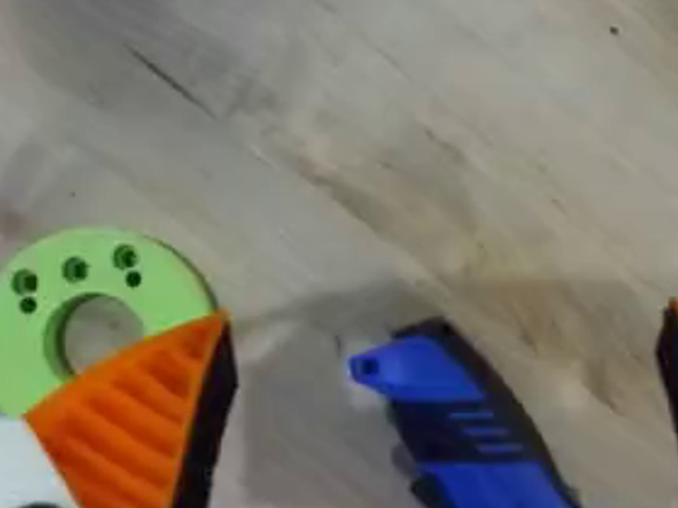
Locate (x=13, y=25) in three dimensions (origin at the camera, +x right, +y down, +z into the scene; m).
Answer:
(-0.131, -0.093, 0.381)

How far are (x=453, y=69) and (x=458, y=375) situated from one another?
13.4 centimetres

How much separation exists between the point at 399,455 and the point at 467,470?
0.042 metres

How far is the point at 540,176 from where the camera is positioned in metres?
0.382

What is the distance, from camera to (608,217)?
1.250ft

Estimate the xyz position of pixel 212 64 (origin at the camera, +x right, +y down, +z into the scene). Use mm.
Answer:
(-52, -79, 382)

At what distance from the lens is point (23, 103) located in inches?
14.91

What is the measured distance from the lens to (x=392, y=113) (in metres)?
0.382

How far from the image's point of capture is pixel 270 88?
38.1cm

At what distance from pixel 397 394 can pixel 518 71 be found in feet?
0.497

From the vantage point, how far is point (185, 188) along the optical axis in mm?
378

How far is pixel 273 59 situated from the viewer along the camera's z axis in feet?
1.254

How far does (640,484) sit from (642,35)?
19.8 cm

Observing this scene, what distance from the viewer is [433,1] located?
38.6 cm

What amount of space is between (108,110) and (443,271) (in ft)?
0.503

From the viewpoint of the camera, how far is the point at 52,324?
1.173 ft

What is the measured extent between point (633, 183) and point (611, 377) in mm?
86

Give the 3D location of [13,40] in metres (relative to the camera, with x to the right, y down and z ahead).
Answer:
(-0.131, -0.087, 0.380)
